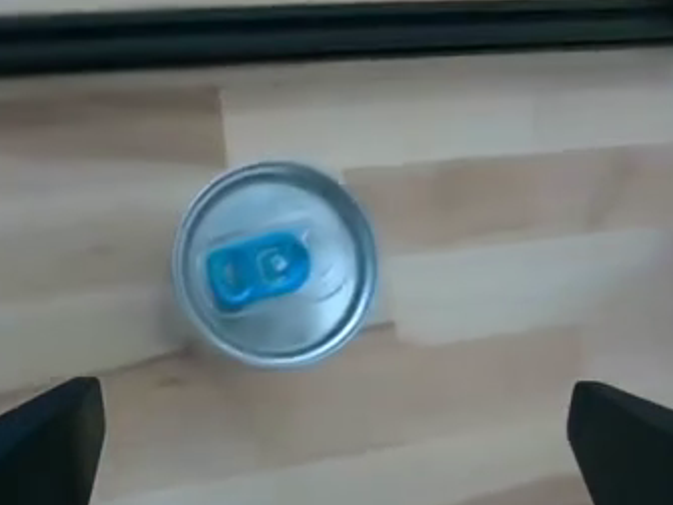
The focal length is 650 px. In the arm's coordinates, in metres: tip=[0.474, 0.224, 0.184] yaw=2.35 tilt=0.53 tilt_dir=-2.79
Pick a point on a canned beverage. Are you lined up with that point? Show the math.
Canned beverage: at (277, 247)
Going straight down, the gripper lands at: (205, 390)
Offset right in the image ≈ 0.000 m
Offset up in the image ≈ 0.037 m
Image right, in the arm's axes = (cos(yaw), sin(yaw)) = (cos(2.35), sin(2.35)) = (-0.703, 0.711)
Image up, in the arm's axes = (-sin(yaw), cos(yaw)) = (-0.711, -0.703)
Move = offset right × image right + offset up × image up = 0.000 × (-0.703, 0.711) + 0.037 × (-0.711, -0.703) = (-0.026, -0.026) m
New position = tip + move = (0.474, 0.224) + (-0.026, -0.026) = (0.448, 0.198) m
Distance to move = √((-0.026)² + (-0.026)²) = 0.037 m
Lined up (within 0.02 m)? 0.037 ≥ 0.02, so no
